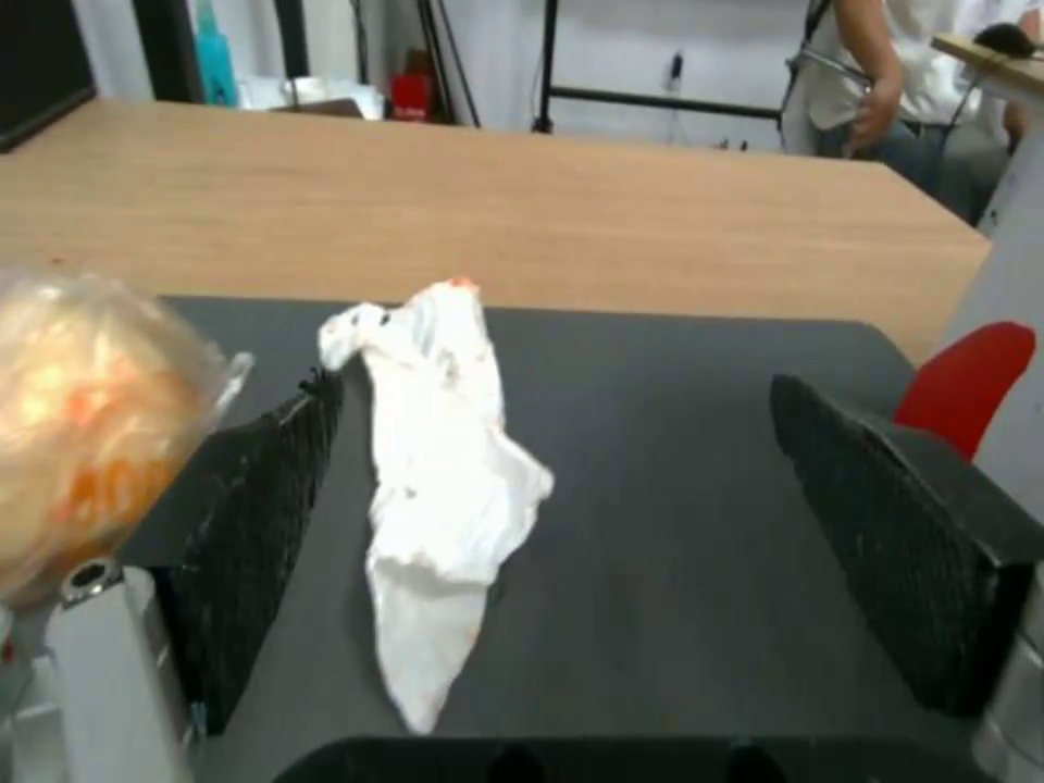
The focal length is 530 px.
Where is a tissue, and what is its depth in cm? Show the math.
Position in the image: (440, 477)
Opposite edges: (370, 519), (553, 485)
Size in the image = √((553 − 370)² + (519 − 485)²) = 186 px
Real size ≈ 6.4 cm
Distance from the camera = focal length × real size ÷ size in the image = 530 × 6.4 ÷ 186 = 18.2 cm
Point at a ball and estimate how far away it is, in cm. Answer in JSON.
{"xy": [88, 424], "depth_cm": 16.2}
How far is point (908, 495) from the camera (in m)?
0.084
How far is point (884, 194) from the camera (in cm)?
54.0
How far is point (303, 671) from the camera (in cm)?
16.2
